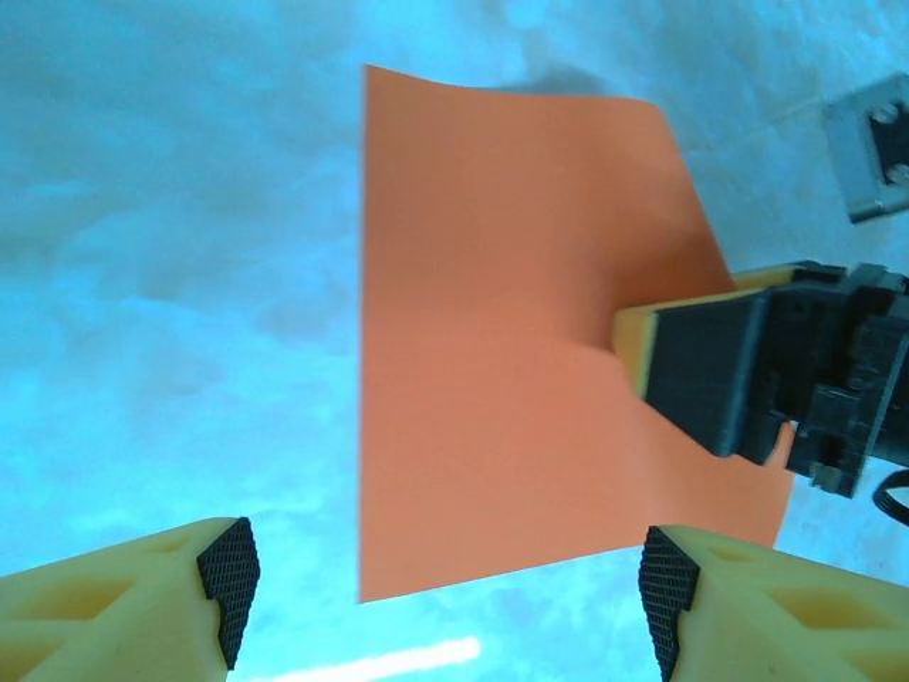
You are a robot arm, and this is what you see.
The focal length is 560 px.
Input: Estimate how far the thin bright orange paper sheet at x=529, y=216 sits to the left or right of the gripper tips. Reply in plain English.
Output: 3.4 centimeters to the right to line up with the thin bright orange paper sheet at x=529, y=216.
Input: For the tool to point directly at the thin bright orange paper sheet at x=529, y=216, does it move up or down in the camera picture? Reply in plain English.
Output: Up, as the camera sees it.
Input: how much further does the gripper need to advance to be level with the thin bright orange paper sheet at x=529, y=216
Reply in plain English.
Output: 16.8 centimeters along the approach axis.
